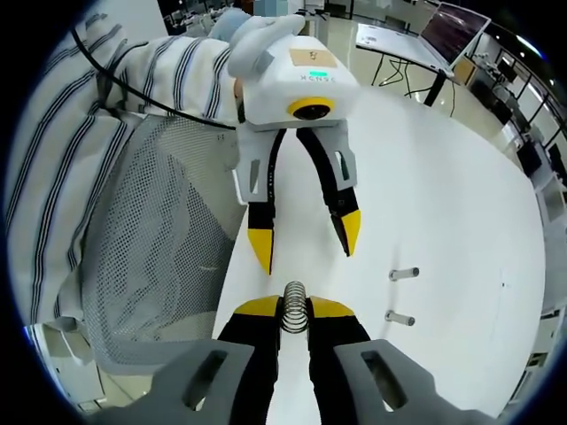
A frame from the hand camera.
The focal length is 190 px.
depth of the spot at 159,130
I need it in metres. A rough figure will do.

It's roughly 0.18 metres from the lens.

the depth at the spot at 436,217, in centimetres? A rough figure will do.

Looks like 26 centimetres.

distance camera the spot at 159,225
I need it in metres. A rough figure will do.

I'd say 0.19 metres.

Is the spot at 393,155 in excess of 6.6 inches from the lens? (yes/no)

Yes.

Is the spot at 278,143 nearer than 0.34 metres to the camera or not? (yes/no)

Yes.

